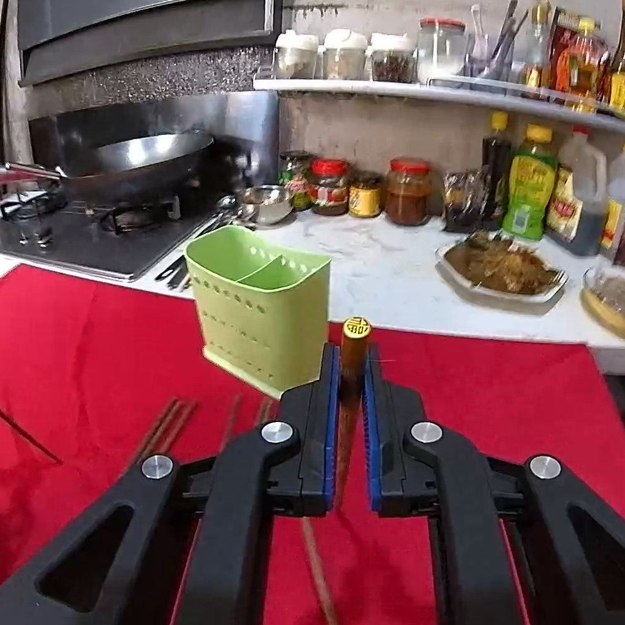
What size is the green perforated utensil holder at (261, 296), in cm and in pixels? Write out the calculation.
Actual size ≈ 16.3 cm
Opposite edges: (252, 384), (258, 233)
Apparent size = √((258 - 252)² + (384 - 233)²) = 151 px
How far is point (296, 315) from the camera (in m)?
0.340
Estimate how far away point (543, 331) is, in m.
0.486
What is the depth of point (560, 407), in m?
0.358
